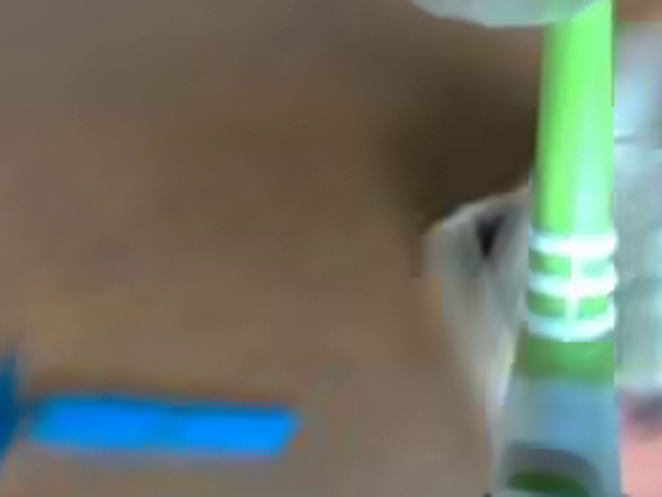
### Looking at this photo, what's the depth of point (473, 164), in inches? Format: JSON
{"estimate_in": 15.0}

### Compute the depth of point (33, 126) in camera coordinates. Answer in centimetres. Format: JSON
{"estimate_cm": 39.8}

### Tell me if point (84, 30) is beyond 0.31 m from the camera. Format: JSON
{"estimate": true}

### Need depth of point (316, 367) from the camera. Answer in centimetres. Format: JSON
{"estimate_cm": 36.3}

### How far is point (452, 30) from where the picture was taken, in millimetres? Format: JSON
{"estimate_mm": 399}

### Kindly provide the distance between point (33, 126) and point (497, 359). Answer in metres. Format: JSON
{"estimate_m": 0.229}

